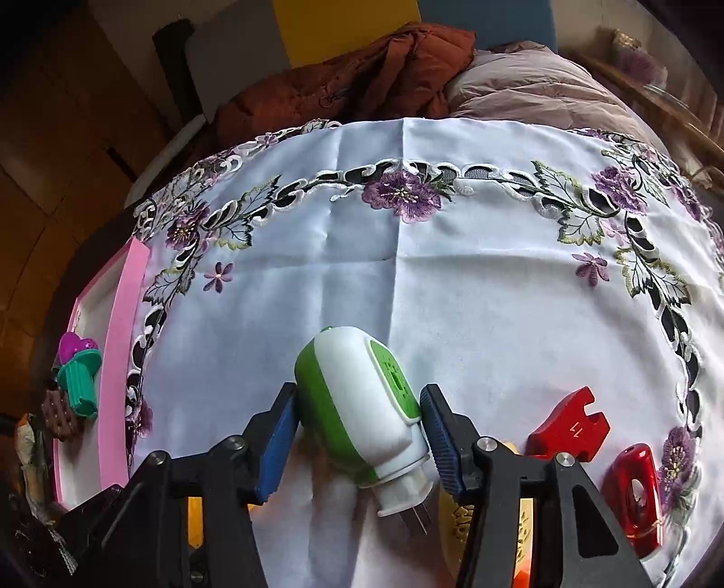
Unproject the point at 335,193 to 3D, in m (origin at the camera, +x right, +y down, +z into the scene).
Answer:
(-0.020, -0.098, 0.206)

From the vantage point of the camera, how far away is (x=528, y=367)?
0.12 m

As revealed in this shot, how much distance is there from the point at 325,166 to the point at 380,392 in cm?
21.7

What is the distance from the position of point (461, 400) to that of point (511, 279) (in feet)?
0.25

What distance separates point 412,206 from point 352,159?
0.291 feet

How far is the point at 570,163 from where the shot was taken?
0.561 feet

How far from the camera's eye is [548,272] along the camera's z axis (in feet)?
0.46

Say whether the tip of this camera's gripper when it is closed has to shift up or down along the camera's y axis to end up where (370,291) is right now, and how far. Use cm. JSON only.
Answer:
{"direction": "up", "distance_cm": 5.1}

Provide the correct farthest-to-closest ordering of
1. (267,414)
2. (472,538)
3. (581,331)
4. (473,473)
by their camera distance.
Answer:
1. (581,331)
2. (267,414)
3. (473,473)
4. (472,538)

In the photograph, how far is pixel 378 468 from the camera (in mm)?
86

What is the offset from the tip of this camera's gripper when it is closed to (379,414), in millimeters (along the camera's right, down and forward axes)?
(5, -4, -41)

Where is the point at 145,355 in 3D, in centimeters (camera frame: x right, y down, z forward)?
(-19.2, 3.5, 19.3)

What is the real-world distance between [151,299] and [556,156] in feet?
1.34

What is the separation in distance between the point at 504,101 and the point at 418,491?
46.3 centimetres

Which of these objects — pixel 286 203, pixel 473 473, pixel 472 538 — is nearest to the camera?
pixel 472 538

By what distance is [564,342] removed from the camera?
0.12 meters

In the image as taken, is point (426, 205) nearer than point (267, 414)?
No

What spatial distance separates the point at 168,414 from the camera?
15.4 centimetres

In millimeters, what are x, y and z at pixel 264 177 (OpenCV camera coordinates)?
(-97, -141, 245)

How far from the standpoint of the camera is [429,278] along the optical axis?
0.515ft

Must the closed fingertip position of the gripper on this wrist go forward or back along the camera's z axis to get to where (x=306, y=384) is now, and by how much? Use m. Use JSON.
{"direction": "back", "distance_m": 0.027}

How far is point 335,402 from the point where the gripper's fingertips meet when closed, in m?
0.04

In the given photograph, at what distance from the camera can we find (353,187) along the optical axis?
0.20 m

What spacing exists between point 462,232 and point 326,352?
0.403 ft

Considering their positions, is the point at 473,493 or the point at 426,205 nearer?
the point at 473,493

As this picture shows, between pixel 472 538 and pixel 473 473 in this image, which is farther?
pixel 473 473

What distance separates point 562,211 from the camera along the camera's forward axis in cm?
15.4
